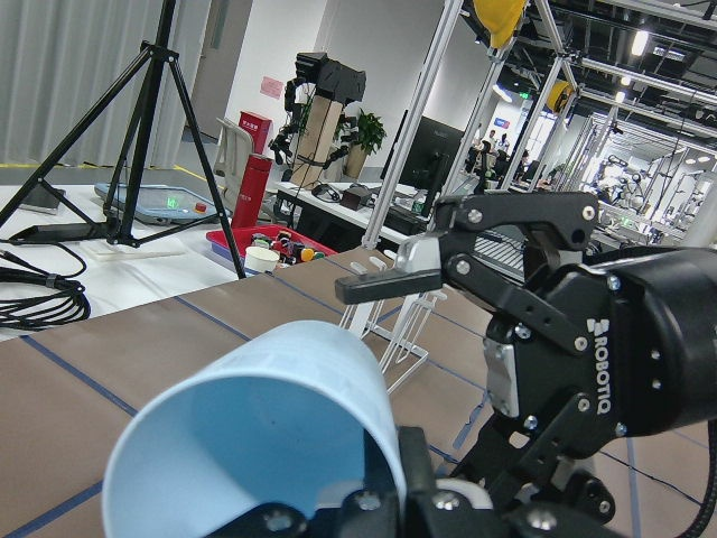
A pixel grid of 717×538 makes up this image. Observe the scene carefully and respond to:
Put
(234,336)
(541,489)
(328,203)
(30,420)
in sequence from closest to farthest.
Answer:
(541,489), (30,420), (234,336), (328,203)

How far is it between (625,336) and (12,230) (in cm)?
112.9

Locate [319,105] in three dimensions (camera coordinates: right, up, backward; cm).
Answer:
(-17.1, 68.1, -214.1)

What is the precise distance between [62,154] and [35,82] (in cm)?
318.3

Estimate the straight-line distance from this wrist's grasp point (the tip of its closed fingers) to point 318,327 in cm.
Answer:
5.4

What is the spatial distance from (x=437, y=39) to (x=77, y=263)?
37.22 inches

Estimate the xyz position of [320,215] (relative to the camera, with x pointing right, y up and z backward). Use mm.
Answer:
(-170, 234, -2193)

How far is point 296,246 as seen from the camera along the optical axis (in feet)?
4.562

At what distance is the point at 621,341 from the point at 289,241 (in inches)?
49.39

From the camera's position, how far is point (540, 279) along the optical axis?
214 mm

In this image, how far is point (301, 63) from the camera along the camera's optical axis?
6.769ft

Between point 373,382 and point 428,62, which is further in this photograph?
point 428,62

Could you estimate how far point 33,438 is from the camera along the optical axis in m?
0.475

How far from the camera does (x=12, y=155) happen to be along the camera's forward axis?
3.469m

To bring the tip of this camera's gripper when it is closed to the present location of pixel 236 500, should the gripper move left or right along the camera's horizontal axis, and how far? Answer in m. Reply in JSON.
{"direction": "left", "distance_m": 0.052}

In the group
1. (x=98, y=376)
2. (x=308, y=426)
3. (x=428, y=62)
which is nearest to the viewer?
(x=308, y=426)

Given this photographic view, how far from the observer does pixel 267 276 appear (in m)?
1.025

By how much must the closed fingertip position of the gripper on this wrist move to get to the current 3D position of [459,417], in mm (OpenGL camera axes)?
(133, -158, -607)

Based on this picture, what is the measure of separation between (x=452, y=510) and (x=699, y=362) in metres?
0.137

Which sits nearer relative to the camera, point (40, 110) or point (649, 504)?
point (649, 504)

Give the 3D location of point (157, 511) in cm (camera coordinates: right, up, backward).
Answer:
(-5.5, -6.5, -13.9)

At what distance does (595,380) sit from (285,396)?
0.127 metres

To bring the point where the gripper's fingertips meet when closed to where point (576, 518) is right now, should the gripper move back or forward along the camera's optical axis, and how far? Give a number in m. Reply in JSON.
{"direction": "back", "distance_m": 0.054}

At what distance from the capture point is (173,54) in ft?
3.055

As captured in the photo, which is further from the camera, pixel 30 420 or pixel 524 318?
pixel 30 420

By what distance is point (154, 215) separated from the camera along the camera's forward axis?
1.263 metres

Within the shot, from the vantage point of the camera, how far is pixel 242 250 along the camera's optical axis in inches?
52.46
